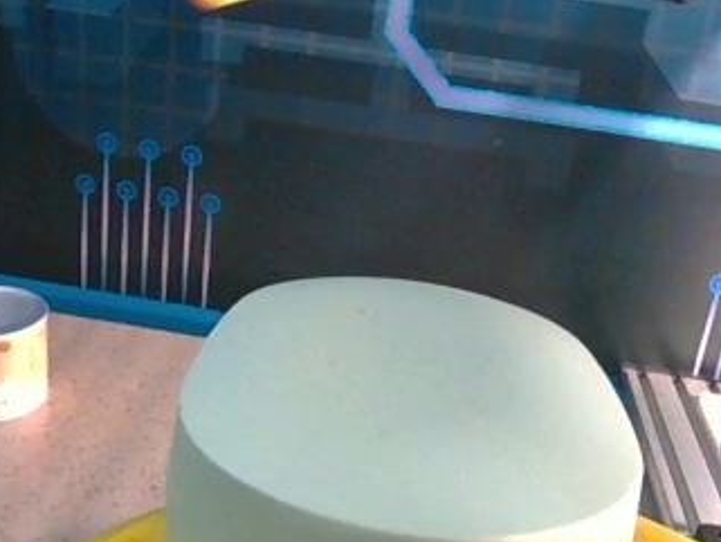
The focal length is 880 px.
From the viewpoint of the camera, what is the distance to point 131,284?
779 mm

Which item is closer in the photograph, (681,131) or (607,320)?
(681,131)

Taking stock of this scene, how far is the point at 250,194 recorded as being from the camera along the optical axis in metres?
0.735

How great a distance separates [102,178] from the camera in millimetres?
747

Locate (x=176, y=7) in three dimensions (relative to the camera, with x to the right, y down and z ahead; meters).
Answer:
(-0.145, -0.207, 0.686)

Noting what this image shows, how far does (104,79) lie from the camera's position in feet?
2.346

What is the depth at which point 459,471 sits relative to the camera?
64mm

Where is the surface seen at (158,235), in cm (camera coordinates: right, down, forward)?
(-17.4, -3.1, 75.9)

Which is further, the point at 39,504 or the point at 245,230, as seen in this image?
the point at 245,230

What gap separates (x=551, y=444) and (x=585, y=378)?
14 millimetres

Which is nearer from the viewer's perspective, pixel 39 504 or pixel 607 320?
pixel 39 504

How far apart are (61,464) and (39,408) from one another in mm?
67

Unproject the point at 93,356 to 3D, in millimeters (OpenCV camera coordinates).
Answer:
(-201, 64, 664)

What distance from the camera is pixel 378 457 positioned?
0.065 meters

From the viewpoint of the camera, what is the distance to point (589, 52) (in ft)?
2.165

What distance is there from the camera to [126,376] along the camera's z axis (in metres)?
0.643

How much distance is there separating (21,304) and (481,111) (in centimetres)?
36.8

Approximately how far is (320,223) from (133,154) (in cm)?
16.7

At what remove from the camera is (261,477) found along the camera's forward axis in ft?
0.202

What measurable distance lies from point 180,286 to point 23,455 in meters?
0.256

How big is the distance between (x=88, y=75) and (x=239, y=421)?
702 mm

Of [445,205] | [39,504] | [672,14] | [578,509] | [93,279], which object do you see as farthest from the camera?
[93,279]

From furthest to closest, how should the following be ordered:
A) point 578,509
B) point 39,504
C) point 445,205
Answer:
point 445,205 → point 39,504 → point 578,509
